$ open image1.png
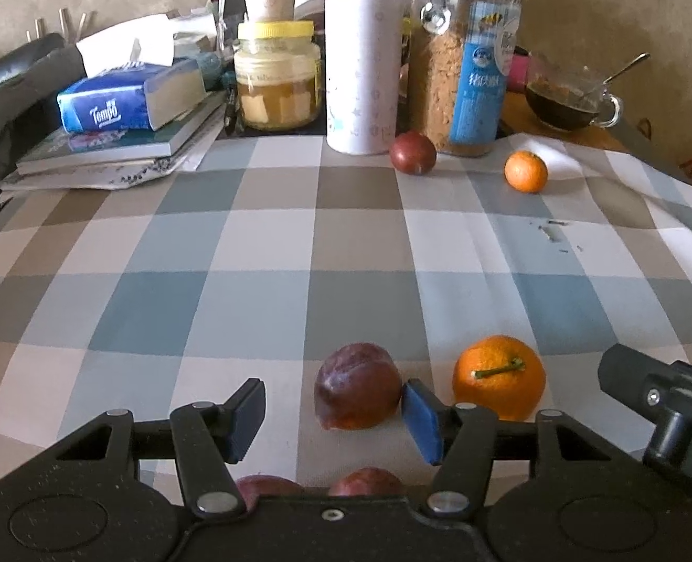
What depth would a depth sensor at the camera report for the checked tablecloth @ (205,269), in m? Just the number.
0.236
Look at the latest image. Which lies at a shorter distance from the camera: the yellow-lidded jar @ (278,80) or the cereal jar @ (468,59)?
cereal jar
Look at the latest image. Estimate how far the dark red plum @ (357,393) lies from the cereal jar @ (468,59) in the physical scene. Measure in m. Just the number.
0.275
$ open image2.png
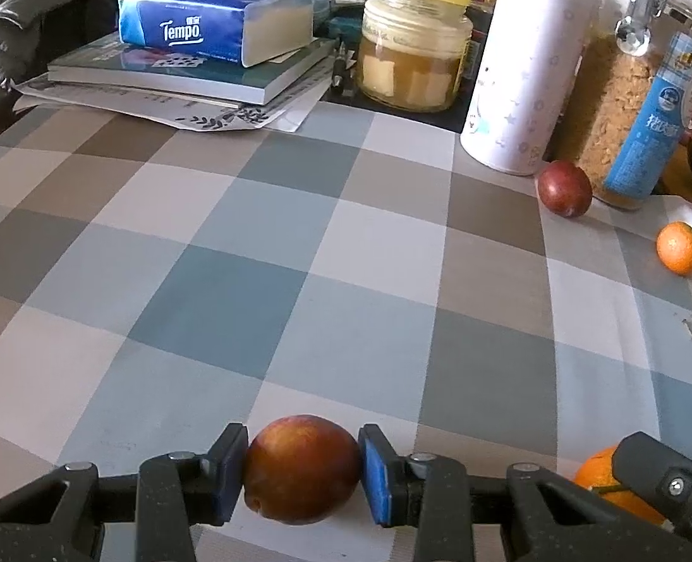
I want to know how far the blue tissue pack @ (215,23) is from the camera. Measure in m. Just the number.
0.332
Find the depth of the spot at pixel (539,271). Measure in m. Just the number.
0.254
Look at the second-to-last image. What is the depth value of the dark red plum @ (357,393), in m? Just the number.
0.149
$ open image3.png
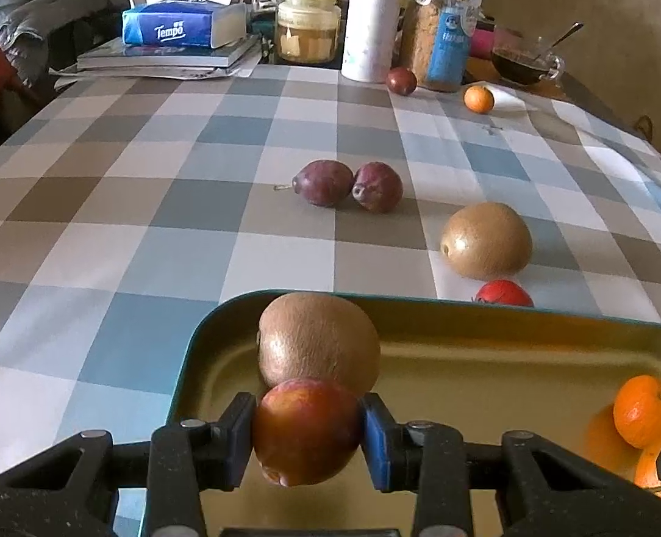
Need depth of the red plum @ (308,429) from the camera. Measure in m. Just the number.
0.121
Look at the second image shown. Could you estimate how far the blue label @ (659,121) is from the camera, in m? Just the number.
0.260
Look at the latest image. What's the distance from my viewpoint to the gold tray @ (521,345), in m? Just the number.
0.236
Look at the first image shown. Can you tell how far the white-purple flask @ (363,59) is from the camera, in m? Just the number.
0.280
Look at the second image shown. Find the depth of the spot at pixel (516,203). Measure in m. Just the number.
0.299
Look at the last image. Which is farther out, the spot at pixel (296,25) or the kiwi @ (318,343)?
spot at pixel (296,25)
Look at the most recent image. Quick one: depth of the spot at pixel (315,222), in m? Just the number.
0.316
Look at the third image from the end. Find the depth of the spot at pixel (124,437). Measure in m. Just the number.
0.074
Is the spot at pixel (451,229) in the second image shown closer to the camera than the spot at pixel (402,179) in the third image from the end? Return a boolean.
True
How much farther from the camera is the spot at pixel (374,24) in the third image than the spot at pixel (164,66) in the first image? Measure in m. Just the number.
0.167
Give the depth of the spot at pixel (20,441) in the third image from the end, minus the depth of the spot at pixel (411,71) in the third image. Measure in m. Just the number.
-0.379
